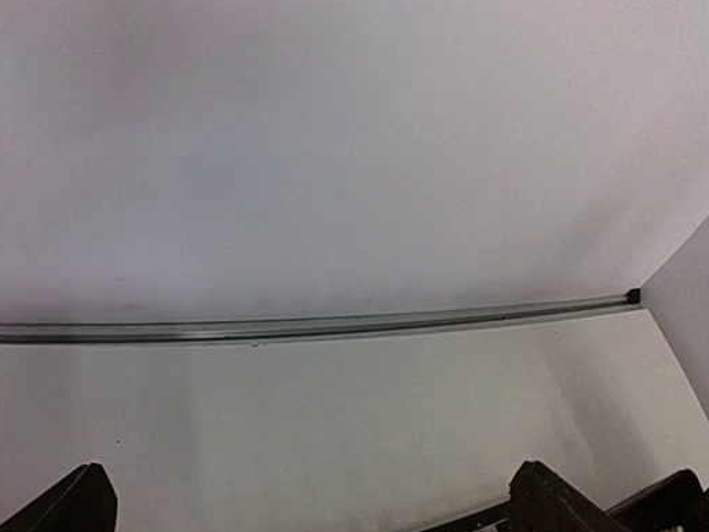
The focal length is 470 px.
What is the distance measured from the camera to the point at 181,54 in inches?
8.75

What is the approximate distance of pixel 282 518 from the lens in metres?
0.31

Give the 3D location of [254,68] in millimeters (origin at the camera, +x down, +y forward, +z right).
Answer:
(-112, 244, -55)

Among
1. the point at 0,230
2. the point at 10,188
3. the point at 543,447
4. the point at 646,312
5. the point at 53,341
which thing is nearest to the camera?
the point at 10,188

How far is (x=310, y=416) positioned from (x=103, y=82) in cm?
29.2

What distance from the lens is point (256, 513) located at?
30.3cm

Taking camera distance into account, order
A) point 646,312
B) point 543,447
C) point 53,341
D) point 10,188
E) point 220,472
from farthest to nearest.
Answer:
point 646,312
point 543,447
point 53,341
point 220,472
point 10,188

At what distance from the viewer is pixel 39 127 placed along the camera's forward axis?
0.724 feet

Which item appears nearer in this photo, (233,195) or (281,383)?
(233,195)

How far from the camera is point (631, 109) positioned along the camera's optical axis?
1.186 feet

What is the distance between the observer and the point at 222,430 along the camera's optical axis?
1.105ft

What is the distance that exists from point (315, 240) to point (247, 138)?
4.55 inches

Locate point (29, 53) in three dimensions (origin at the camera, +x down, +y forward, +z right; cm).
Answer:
(-11.3, 18.6, -16.8)

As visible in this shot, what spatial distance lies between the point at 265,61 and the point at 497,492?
1.281 ft

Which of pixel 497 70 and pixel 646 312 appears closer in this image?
pixel 497 70

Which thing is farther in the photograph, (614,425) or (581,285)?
(581,285)

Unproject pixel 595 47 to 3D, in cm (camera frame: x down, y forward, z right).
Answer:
(-16.2, 29.7, 18.6)

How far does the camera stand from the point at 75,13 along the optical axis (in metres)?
0.18

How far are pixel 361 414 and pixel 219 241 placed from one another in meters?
0.19

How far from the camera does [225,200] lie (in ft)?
1.03

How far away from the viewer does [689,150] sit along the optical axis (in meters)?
0.44

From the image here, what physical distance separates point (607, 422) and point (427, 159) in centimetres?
38.4

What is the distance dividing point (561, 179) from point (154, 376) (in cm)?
39.8
